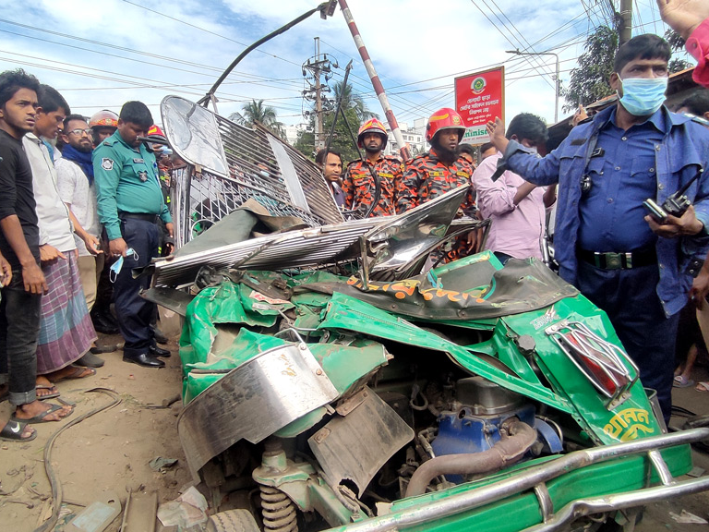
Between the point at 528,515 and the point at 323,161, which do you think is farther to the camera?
the point at 323,161

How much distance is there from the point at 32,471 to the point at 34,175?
196cm

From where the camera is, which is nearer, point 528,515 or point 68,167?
point 528,515

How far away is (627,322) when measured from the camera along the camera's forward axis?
2.43 metres

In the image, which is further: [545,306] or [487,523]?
[545,306]

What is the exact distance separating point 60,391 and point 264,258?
2.09 metres

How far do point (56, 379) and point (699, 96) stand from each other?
224 inches

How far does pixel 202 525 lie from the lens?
145 cm

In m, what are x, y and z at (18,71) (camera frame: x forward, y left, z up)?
(2.78, 2.03, 1.17)

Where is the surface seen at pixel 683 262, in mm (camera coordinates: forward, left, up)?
(2303, -1610, 16)

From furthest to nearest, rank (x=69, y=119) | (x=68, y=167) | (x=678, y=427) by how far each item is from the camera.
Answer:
(x=69, y=119)
(x=68, y=167)
(x=678, y=427)

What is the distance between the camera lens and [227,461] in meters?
1.73

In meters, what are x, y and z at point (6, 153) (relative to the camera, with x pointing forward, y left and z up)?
(2.71, 2.05, 0.66)

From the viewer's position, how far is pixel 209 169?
2917 millimetres

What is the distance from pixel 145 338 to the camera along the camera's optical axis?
12.7 feet

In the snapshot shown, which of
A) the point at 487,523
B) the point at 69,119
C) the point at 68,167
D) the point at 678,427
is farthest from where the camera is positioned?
the point at 69,119

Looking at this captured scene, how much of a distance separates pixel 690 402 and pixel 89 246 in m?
4.91

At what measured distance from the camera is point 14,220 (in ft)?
8.84

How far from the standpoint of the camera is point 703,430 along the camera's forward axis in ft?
5.64

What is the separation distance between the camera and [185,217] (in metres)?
3.26

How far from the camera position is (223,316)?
198 cm

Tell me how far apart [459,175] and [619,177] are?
1.76m

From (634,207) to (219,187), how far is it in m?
2.61
